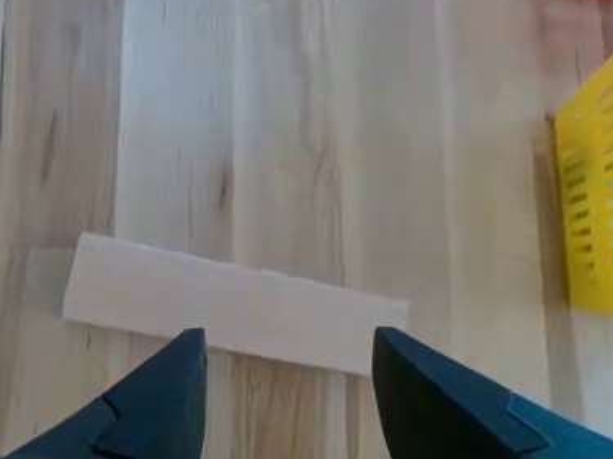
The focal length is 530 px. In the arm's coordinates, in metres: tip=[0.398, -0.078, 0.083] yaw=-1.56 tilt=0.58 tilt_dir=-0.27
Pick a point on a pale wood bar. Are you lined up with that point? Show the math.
Pale wood bar: at (232, 319)
Going straight down, the gripper lands at: (230, 355)
Error right in the image ≈ 0.000 m
Error up in the image ≈ 0.013 m
Image right, in the arm's axes = (cos(yaw), sin(yaw)) = (cos(-1.56), sin(-1.56)) = (0.011, -1.000)
Image up, in the arm's axes = (-sin(yaw), cos(yaw)) = (1.000, 0.011)
Move = error right · image right + error up · image up = 0.000 · (0.011, -1.000) + 0.013 · (1.000, 0.011) = (0.013, 0.000) m
Target = tip + move = (0.398, -0.078) + (0.013, 0.000) = (0.411, -0.078) m
Length of the move = √(0.013² + 0.000²) = 0.013 m
Lined up (within 0.02 m)? 0.013 < 0.02, so yes
